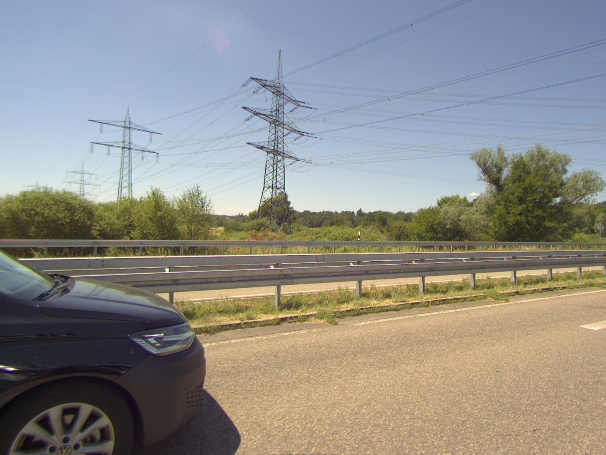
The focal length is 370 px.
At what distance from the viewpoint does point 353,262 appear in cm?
824

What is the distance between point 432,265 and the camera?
29.8 feet

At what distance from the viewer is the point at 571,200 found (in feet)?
177

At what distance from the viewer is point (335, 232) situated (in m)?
49.0

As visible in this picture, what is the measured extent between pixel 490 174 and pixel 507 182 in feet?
15.5

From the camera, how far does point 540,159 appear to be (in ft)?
177

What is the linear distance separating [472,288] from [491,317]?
2602 mm

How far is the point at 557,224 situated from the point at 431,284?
56.8m

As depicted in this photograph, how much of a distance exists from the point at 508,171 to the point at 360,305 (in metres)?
55.1

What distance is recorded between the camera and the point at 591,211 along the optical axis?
192 ft

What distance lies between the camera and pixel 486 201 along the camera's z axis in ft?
187

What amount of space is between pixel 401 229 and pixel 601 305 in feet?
161

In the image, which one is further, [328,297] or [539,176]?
[539,176]

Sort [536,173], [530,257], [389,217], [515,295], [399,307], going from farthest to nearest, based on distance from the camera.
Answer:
[389,217] → [536,173] → [530,257] → [515,295] → [399,307]

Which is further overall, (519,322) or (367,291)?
(367,291)

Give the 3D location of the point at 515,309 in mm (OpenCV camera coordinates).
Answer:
(4223, 1562, 7344)

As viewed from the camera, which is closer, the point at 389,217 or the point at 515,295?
the point at 515,295

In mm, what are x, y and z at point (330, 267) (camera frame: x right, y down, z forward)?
(588, 754, 7352)

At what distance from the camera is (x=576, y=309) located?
24.4 feet

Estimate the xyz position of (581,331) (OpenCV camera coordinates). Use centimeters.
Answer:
(436, 155, 581)

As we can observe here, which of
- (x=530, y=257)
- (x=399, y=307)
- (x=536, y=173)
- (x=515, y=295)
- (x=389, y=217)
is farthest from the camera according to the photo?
(x=389, y=217)

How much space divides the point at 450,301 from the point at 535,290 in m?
3.57

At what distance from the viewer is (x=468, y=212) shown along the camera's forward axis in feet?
174
